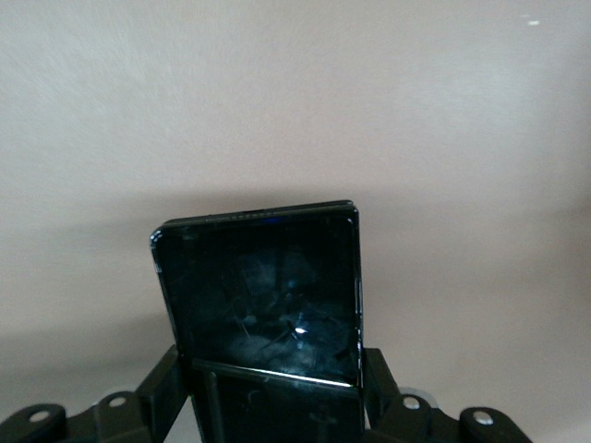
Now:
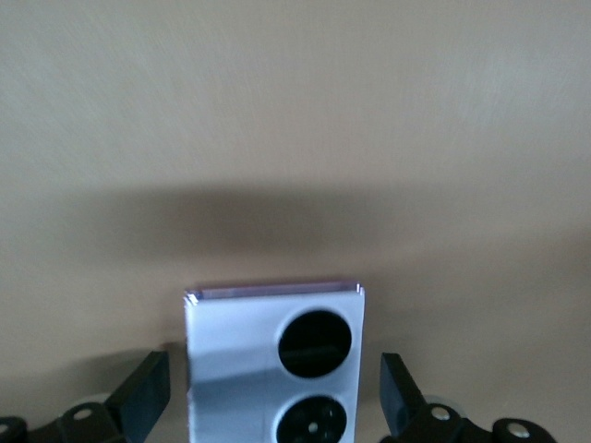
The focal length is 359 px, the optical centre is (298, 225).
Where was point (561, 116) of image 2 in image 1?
[456, 129]
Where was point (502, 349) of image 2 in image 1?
[409, 306]
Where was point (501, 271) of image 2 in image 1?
[408, 245]
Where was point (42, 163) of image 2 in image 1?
[62, 143]
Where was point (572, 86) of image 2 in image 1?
[463, 107]
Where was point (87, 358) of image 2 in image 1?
[87, 287]
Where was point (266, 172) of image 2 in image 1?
[225, 158]
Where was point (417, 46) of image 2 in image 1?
[343, 72]
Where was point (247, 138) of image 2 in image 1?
[212, 133]
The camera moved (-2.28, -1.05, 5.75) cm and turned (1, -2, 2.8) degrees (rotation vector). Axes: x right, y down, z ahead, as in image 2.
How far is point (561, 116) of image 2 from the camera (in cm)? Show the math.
In image 1: (456, 129)
Lens distortion: small
Without the rotation = (456, 129) rotated by (-1, 2, -2.8) degrees = (466, 126)
Disparity in x = 466 - 561 = -95 px
Pixels from centre = 466 - 298 = 168 px
Depth = (focal length * move right - pixels from centre * move ahead) / disparity = (359 * (-2.28) - 168 * 5.75) / (-95) = (-818.52 - 966) / (-95) = -1784.52 / (-95) = 18.8 cm
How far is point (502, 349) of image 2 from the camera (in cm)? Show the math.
In image 1: (409, 306)
Lens distortion: small
Without the rotation = (409, 306) rotated by (-1, 2, -2.8) degrees = (427, 308)
Disparity in x = 427 - 502 = -75 px
Pixels from centre = 427 - 298 = 129 px
Depth = (focal length * move right - pixels from centre * move ahead) / disparity = (359 * (-2.28) - 129 * 5.75) / (-75) = (-818.52 - 741.75) / (-75) = -1560.27 / (-75) = 20.8 cm
